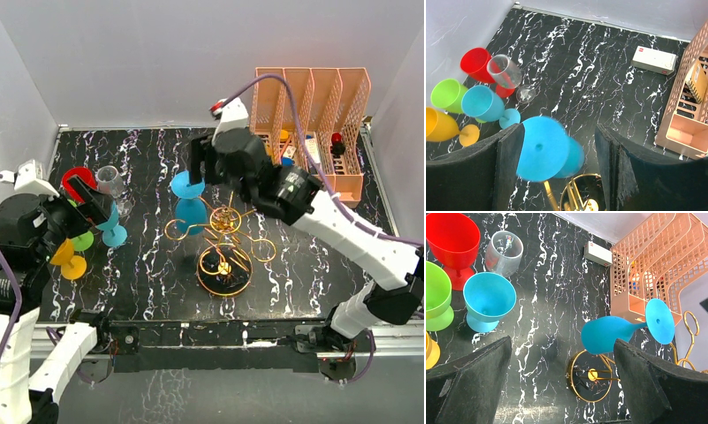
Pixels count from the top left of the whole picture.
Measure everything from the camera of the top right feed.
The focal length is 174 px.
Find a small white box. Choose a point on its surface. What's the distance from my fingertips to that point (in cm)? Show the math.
Where the fingertips would meet: at (557, 126), depth: about 14.9 cm
Small white box: at (654, 59), depth: about 50.5 cm
Forward = object depth - fingertip depth = 50.5 - 14.9 = 35.6 cm
Right of the fingertips: about 26.5 cm
Down from the fingertips: about -15.5 cm
Straight-line distance = sqrt(forward^2 + right^2 + down^2) = sqrt(35.6^2 + 26.5^2 + (-15.5)^2) = 47.0 cm
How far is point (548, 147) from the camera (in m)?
0.203
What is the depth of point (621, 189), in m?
0.082
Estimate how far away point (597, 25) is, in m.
0.630
